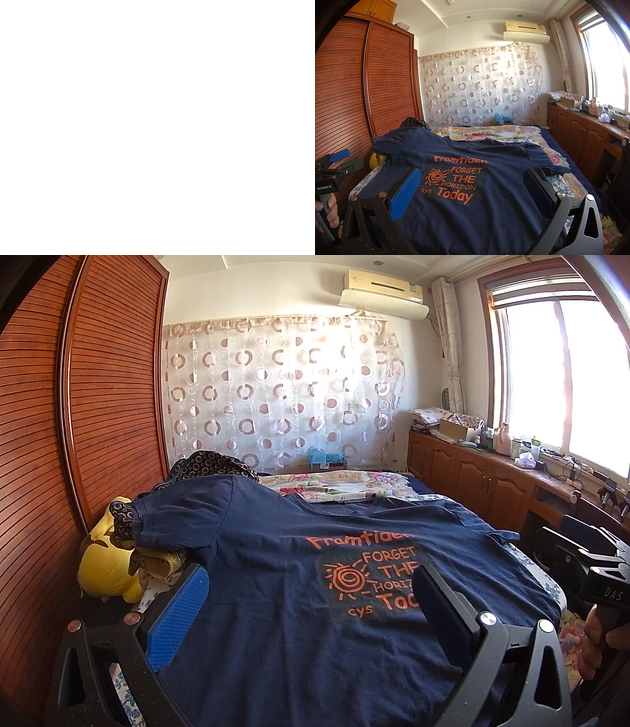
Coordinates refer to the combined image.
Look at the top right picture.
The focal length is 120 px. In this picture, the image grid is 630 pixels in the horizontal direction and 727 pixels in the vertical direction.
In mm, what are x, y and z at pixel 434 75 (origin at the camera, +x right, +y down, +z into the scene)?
(-741, -1167, 2136)

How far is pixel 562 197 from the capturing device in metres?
0.058

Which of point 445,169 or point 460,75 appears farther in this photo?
point 460,75

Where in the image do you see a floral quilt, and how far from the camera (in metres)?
[488, 131], 1.452 metres

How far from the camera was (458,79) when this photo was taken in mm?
2107

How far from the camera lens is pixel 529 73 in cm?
181.9

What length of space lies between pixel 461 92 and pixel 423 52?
4.189 feet

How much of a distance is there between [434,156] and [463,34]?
242.1 cm

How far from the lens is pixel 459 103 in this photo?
7.409 ft

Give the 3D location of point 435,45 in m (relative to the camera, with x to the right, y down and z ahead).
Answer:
(-0.743, -1.805, 1.924)

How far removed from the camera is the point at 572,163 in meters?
0.674

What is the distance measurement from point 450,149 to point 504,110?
6.110 feet

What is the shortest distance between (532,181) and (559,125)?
2.018 meters

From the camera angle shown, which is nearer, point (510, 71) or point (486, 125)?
point (510, 71)

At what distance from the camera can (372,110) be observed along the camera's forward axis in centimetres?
73.0

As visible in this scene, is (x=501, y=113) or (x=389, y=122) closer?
(x=389, y=122)

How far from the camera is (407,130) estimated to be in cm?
50.8

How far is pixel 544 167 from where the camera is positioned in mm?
309
